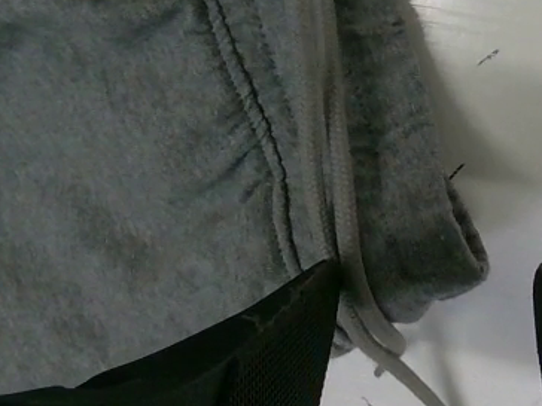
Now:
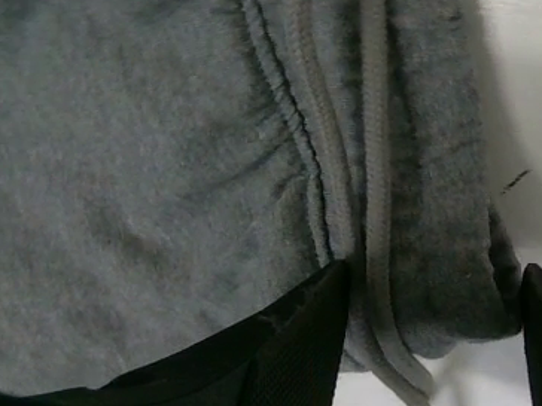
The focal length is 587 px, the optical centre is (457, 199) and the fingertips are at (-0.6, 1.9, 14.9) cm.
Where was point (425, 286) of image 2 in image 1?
[398, 258]
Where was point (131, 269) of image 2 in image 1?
[109, 272]
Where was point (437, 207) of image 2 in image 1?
[395, 184]
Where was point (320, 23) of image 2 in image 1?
[281, 35]
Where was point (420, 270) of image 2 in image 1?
[389, 245]
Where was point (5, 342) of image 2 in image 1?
out of view
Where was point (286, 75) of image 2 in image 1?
[254, 84]
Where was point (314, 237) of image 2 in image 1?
[278, 232]
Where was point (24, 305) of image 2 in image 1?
[12, 318]
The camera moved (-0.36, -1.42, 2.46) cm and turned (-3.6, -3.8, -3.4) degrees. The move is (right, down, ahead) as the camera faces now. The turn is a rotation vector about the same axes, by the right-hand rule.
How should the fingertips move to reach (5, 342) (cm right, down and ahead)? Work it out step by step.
Same point in image 1: out of view, so can't triangulate
Depth ≈ 18.6 cm
Right of the camera ≈ -14.6 cm
Down from the camera ≈ 4.6 cm
From the fingertips = (right, down, depth) − fingertips = (-14.6, 4.6, 18.6) − (-0.6, 1.9, 14.9) = (-14.0, 2.7, 3.7) cm
Would closing now pinch that exact spot? no
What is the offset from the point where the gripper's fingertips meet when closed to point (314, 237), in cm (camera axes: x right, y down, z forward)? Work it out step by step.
Same point in image 1: (278, 232)
Lens distortion: small
Corrected for the turn = (278, 232) rotated by (3.6, 3.8, 3.4) degrees = (319, 186)
Parallax in y = 186 − 237 = -51 px
Pixels from centre = 186 − 199 = -13 px
Depth = (focal length × move down − pixels from centre × move ahead) ÷ parallax = (587 × (-1.42) − (-13) × 2.46) ÷ (-51) = (-833.54 − (-31.98)) ÷ (-51) = -801.56 ÷ (-51) = 15.7 cm
Right of the camera = (x − centre x) × depth ÷ focal length = (314 − 457) × 15.7 ÷ 587 = -3.8 cm
Down from the camera = (y − centre y) × depth ÷ focal length = (237 − 199) × 15.7 ÷ 587 = 1.0 cm
From the fingertips = (right, down, depth) − fingertips = (-3.8, 1.0, 15.7) − (-0.6, 1.9, 14.9) = (-3.2, -0.9, 0.8) cm
Would closing now pinch that exact spot? maybe
